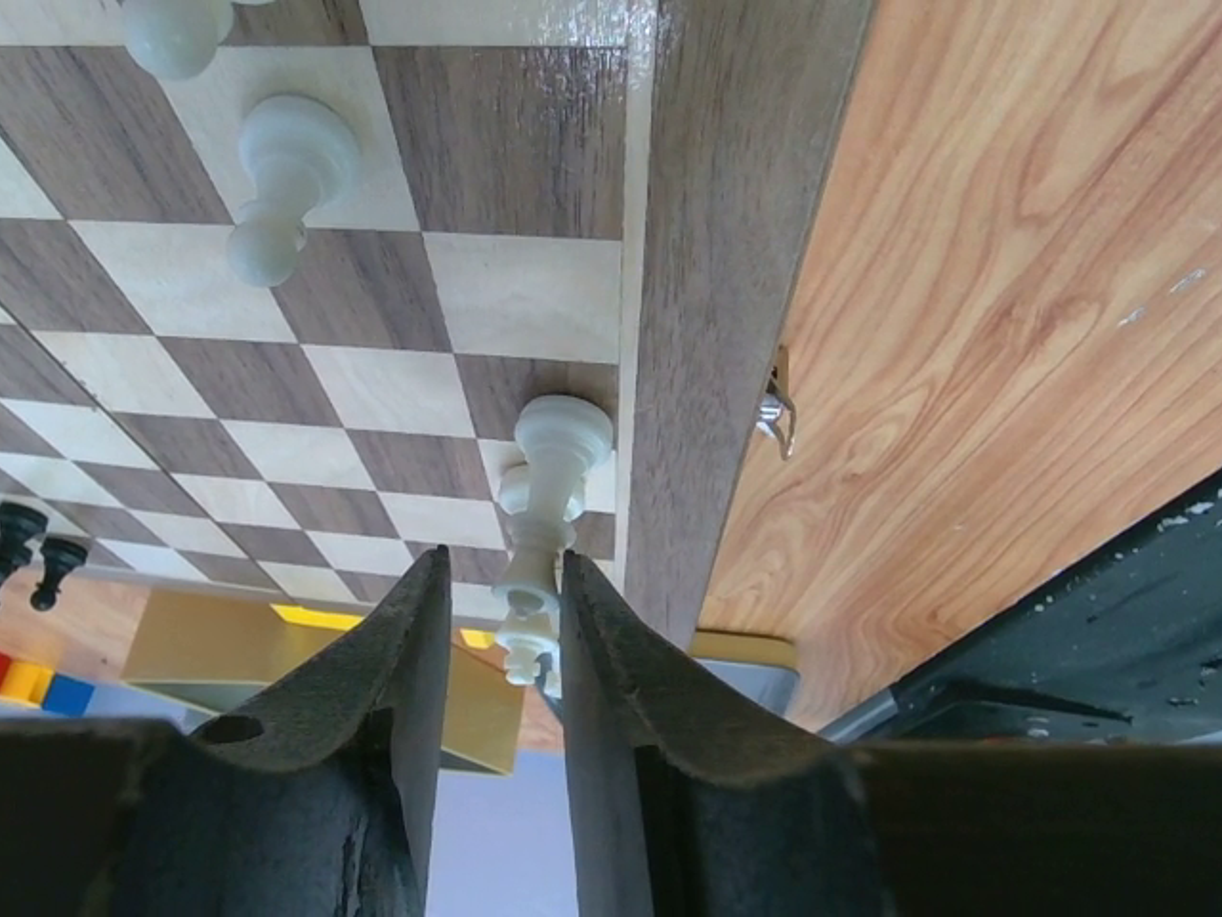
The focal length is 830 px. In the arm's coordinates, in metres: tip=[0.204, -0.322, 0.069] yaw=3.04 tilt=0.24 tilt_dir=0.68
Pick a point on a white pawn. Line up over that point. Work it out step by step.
White pawn: at (298, 142)
Spot straight below the gripper: (525, 463)
Error right in the picture ≈ -0.033 m
Error up in the picture ≈ 0.066 m
Picture right, in the arm's axes = (cos(yaw), sin(yaw)) = (cos(3.04), sin(3.04)) = (-0.995, 0.101)
Picture up, in the arm's axes = (-sin(yaw), cos(yaw)) = (-0.101, -0.995)
Move = error right × picture right + error up × picture up = -0.033 × (-0.995, 0.101) + 0.066 × (-0.101, -0.995) = (0.026, -0.069) m
Target = tip + move = (0.204, -0.322) + (0.026, -0.069) = (0.230, -0.391) m
Length of the move = √(0.026² + (-0.069)²) = 0.074 m
Lined up before moving (within 0.02 m)? 0.074 ≥ 0.02, so no
